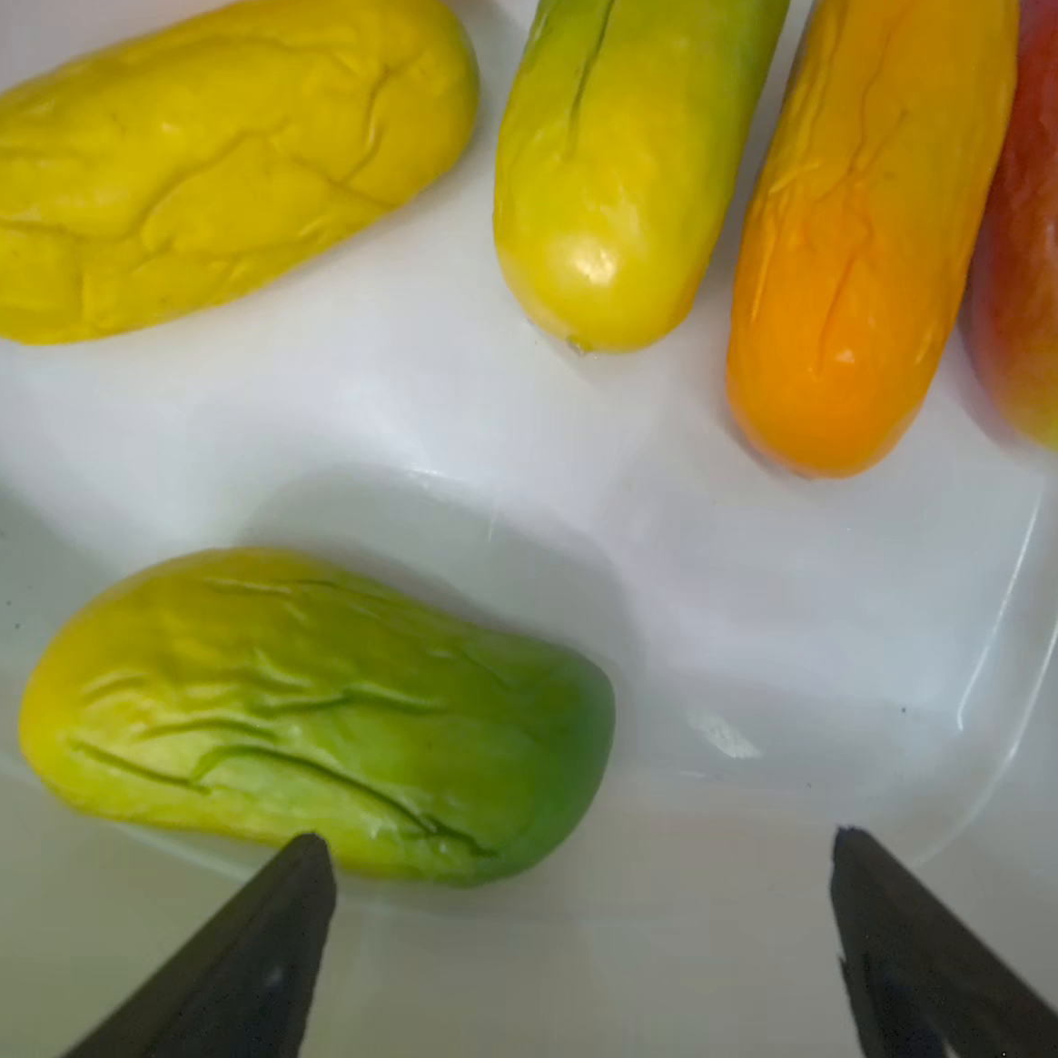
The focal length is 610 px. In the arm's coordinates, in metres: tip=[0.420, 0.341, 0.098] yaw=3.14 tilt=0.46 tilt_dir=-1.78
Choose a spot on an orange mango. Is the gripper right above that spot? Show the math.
Orange mango: pixel (864, 215)
Where the gripper would land: (556, 757)
Gap right in the image ≈ 0.061 m
Gap up in the image ≈ 0.108 m
Image right, in the arm's axes = (cos(yaw), sin(yaw)) = (cos(3.14), sin(3.14)) = (-1.000, 0.002)
Image up, in the arm's axes = (-sin(yaw), cos(yaw)) = (-0.002, -1.000)
Move = gap right × image right + gap up × image up = 0.061 × (-1.000, 0.002) + 0.108 × (-0.002, -1.000) = (-0.061, -0.108) m
Goal = tip + move = (0.420, 0.341) + (-0.061, -0.108) = (0.359, 0.233) m
Length of the move = √((-0.061)² + (-0.108)²) = 0.124 m
Lined up (within 0.02 m)? 0.124 ≥ 0.02, so no
